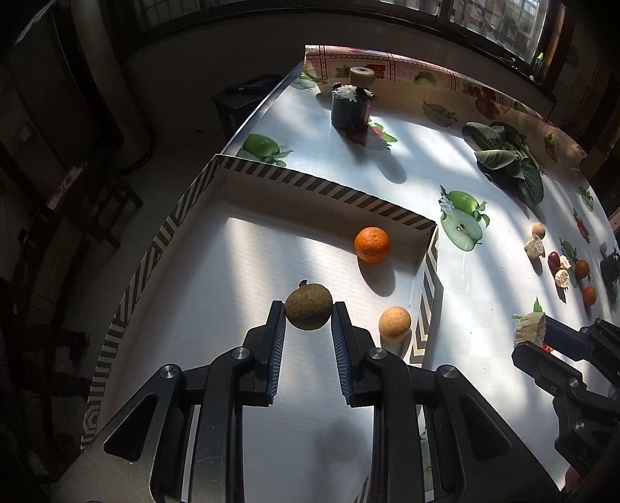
which one is more distant the round brown fruit at pixel [308, 307] or the point at [325, 110]
That would be the point at [325, 110].
Quick check: how far is the point at [315, 120] from the tan round fruit at pixel [394, 324], in cm?
Around 29.7 centimeters.
Report the depth value at the striped box at pixel [321, 185]. In cm, please.
Around 20.7 centimeters.
Is the tan round fruit at pixel [394, 324] nearer to the camera than the point at [255, 245], or the other way round?
The tan round fruit at pixel [394, 324] is closer to the camera.
Is the point at [391, 248] or is the point at [320, 155] the farther one from the camera?
The more distant is the point at [320, 155].
